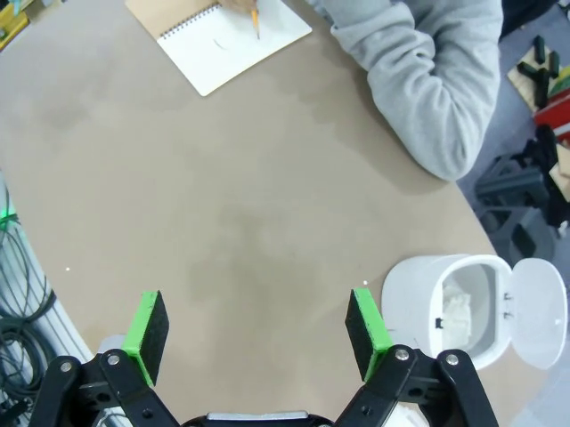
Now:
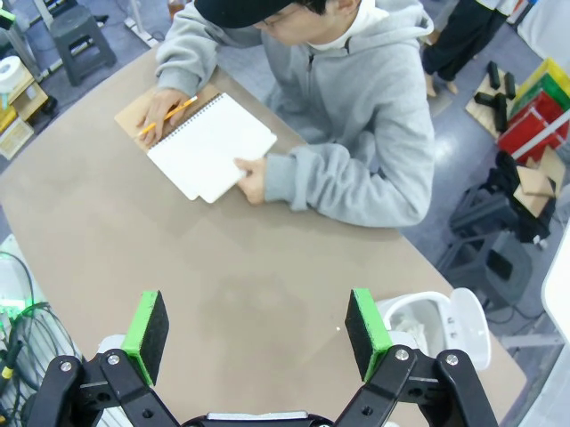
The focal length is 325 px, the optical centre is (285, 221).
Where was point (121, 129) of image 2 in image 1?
[131, 14]
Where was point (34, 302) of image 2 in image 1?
[8, 213]
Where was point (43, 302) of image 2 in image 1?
[16, 214]
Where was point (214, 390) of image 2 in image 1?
[200, 340]
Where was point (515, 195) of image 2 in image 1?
[550, 173]
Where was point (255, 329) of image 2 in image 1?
[261, 269]
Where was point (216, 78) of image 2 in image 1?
out of view
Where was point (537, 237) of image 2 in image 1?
[565, 222]
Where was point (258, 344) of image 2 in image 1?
[263, 289]
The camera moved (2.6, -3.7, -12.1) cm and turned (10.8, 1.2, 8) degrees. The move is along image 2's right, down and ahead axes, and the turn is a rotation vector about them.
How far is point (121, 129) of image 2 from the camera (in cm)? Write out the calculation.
Same point in image 1: (131, 14)
Lens distortion: too large to triangulate
Depth by eye: about 61.1 cm
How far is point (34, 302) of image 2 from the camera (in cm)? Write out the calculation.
Same point in image 1: (8, 213)
Lens distortion: too large to triangulate
Depth by eye: about 60.4 cm
